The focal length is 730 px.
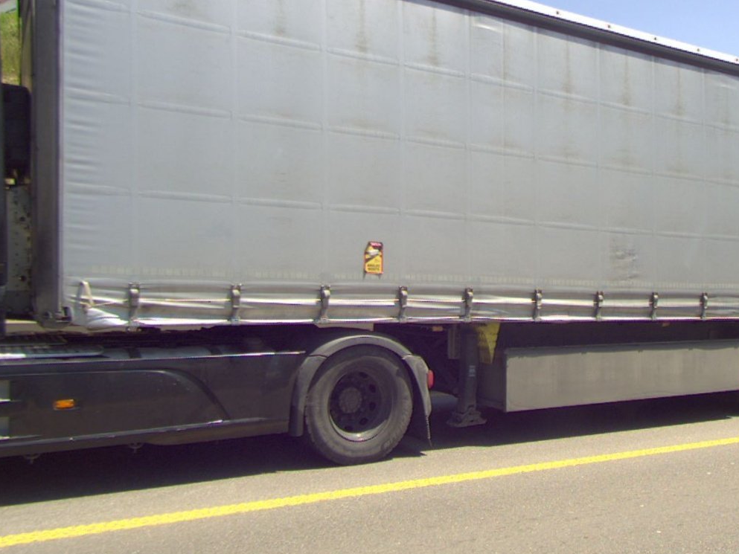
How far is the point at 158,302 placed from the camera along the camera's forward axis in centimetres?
532

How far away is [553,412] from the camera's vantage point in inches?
310

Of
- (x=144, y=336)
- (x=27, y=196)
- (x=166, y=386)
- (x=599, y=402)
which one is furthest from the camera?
(x=599, y=402)

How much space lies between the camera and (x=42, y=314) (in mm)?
5005

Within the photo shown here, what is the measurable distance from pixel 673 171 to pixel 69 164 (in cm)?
591

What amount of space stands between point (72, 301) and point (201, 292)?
2.75 ft

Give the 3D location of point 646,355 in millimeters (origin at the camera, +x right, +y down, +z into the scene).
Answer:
(2955, 812, 7610)

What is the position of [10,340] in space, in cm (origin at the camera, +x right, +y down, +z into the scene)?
(-231, 40, 491)

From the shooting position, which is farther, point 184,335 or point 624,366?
point 624,366

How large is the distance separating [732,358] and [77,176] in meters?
7.13

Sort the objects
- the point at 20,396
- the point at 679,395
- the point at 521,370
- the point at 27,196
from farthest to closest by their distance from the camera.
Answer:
the point at 679,395
the point at 521,370
the point at 20,396
the point at 27,196

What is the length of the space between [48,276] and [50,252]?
15 cm

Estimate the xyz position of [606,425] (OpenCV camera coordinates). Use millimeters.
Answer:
(2455, 1472, 7371)

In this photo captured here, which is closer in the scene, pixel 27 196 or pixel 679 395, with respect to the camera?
pixel 27 196

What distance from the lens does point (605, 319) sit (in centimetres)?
794

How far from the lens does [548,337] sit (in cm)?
755

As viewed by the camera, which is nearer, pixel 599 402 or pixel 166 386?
pixel 166 386

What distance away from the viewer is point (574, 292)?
23.2ft

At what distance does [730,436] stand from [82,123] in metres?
6.23

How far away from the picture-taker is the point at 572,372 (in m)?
7.06

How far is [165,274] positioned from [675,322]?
6.06 m

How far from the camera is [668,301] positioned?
300 inches

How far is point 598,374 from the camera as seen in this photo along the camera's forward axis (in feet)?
24.0
